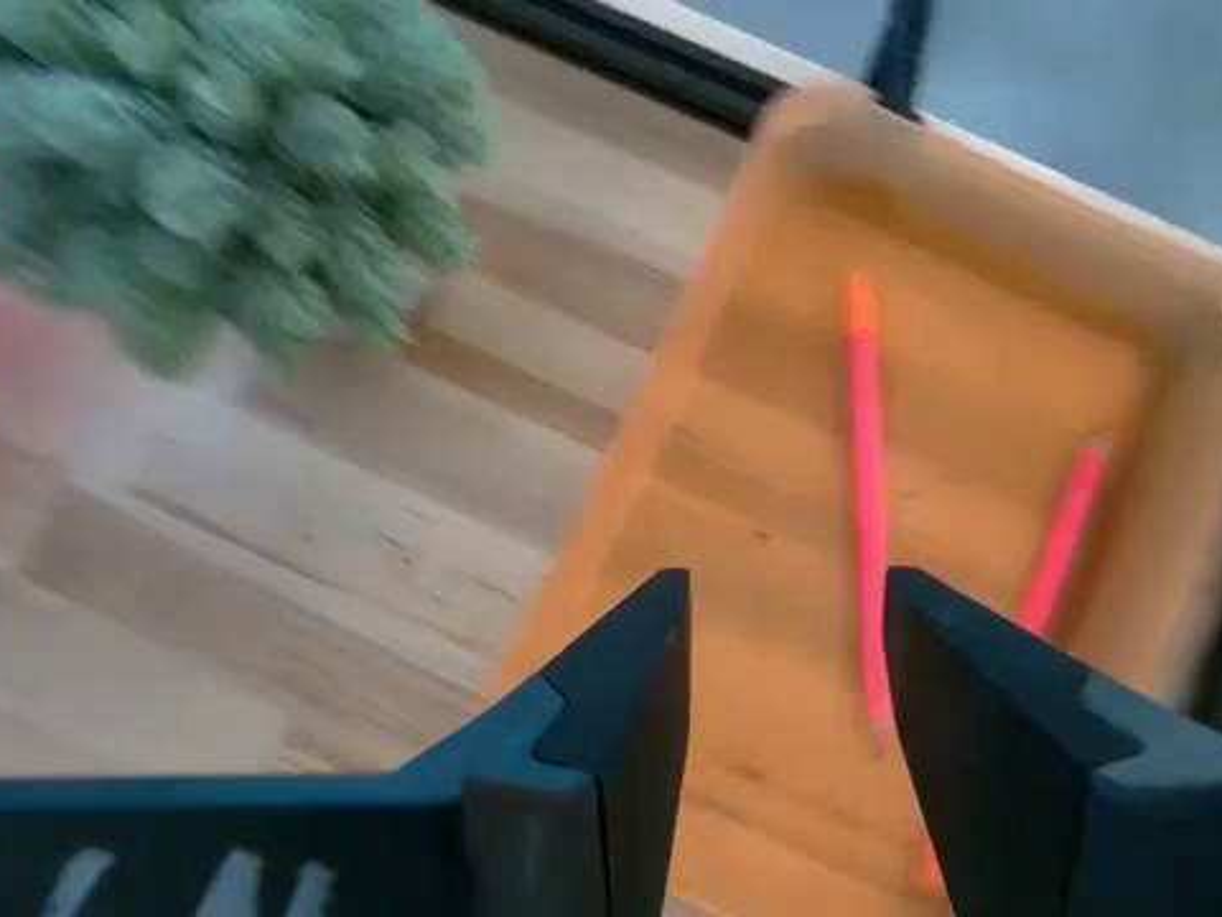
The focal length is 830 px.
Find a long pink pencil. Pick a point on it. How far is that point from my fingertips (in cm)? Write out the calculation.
Where the fingertips would meet: pixel (801, 599), depth ≈ 10.9 cm
Long pink pencil: pixel (861, 296), depth ≈ 32.8 cm
Ahead = object depth - fingertip depth = 32.8 - 10.9 = 21.9 cm
Right of the fingertips ≈ 4.5 cm
Down from the fingertips ≈ -8.3 cm
Distance = √(ahead² + right² + down²) = √(21.9² + 4.5² + (-8.3)²) = 23.8 cm
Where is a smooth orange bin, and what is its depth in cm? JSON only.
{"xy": [1070, 332], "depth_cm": 33.5}
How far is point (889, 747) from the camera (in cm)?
31.6
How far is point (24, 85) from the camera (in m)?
0.190
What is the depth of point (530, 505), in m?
0.323
